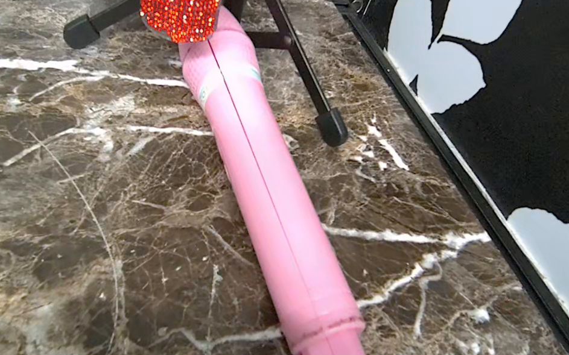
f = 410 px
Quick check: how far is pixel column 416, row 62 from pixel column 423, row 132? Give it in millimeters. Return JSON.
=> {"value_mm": 134}
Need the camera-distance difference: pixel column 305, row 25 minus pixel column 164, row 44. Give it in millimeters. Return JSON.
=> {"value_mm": 71}
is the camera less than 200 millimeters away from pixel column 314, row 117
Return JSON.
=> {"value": false}
